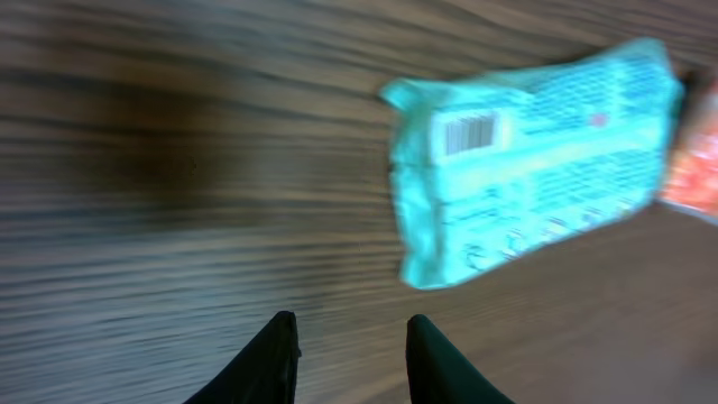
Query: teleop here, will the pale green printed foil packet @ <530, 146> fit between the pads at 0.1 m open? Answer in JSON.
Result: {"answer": true}
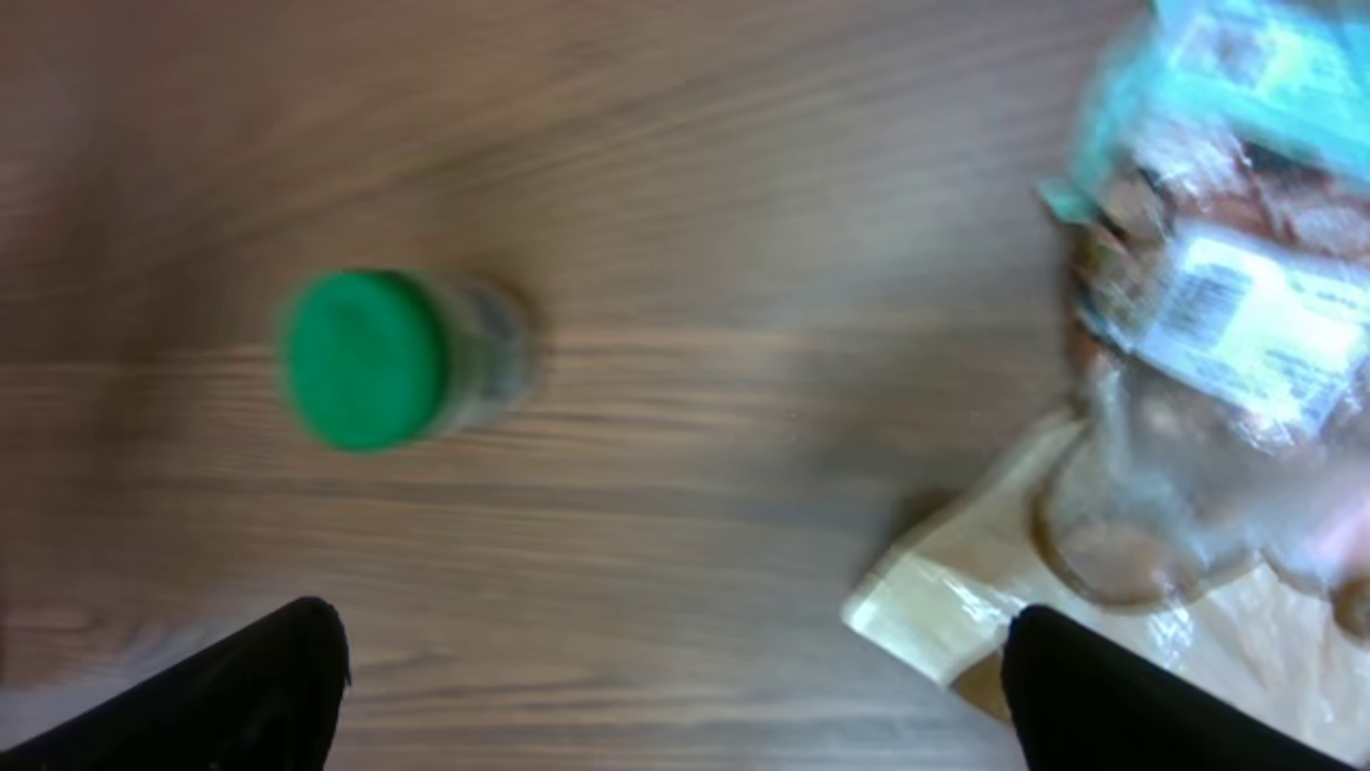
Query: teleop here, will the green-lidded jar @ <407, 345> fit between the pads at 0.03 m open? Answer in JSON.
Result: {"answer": false}
